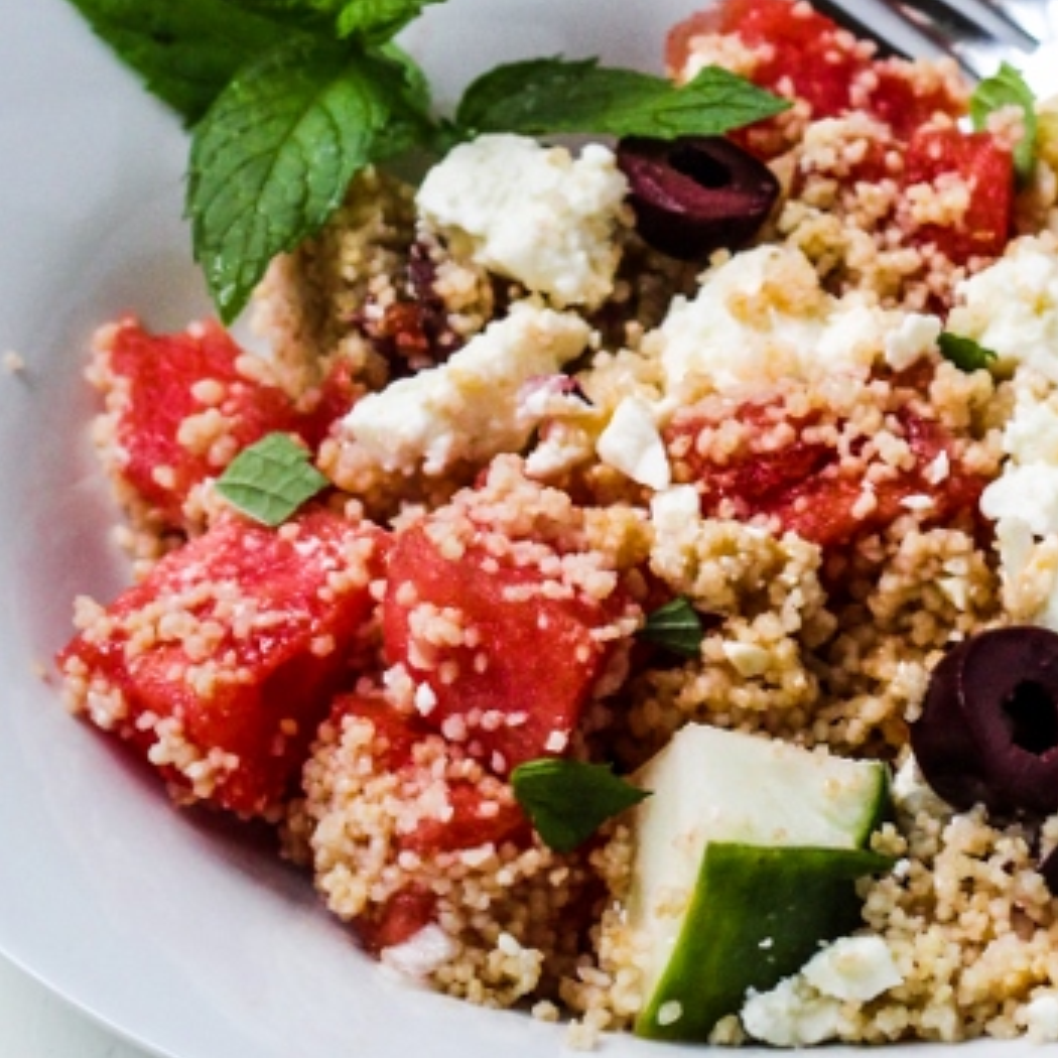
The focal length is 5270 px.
Q1. For this image, determine the depth of the diced cucumber at x=742, y=869. (Unit: centimetres)
A1. Around 48.8 cm.

Q2. Based on this photo, what's the distance between pixel x=690, y=376 and the diced cucumber at x=742, y=869? (Unit: centimetres)
A2. Around 5.5 cm.

Q3. What's the depth to pixel x=917, y=506? (Unit: centimetres)
A3. Around 51.6 cm.

Q4. depth from camera for pixel x=672, y=391
(Unit: centimetres)
A4. Around 52.2 cm.

Q5. How far do you reckon pixel x=603, y=802 is from pixel x=672, y=391? (Unit: centimetres)
A5. Around 4.3 cm.

Q6. what depth is pixel x=690, y=376 at
(Unit: centimetres)
A6. Around 52.1 cm.

